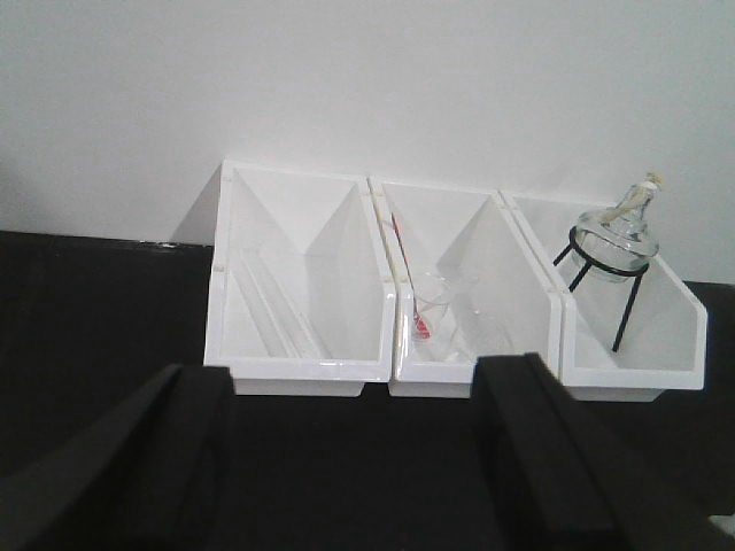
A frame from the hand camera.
Question: Depth to the spot at (288,62), please. (in centimeters) Tell me briefly.
Answer: Around 53.9 centimeters.

Question: Depth to the spot at (217,458), please. (in centimeters) Tell me briefly.
Answer: Around 9.7 centimeters.

Question: Depth to the spot at (164,164), please. (in centimeters) Tell me briefly.
Answer: Around 58.9 centimeters.

